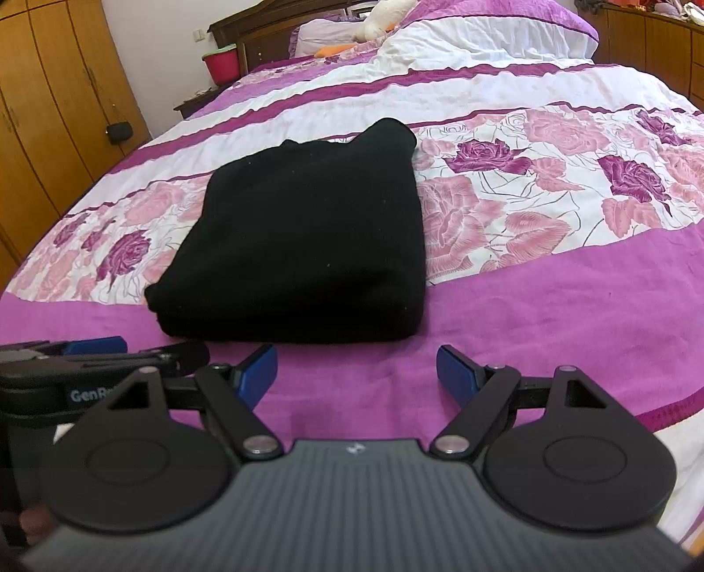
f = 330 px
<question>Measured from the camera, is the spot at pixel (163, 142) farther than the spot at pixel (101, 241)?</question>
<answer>yes</answer>
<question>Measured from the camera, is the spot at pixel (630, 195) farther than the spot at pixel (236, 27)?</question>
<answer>no</answer>
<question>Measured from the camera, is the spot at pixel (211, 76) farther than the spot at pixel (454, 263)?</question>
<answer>yes</answer>
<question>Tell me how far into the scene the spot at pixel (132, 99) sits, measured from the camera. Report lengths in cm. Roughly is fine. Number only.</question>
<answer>200</answer>
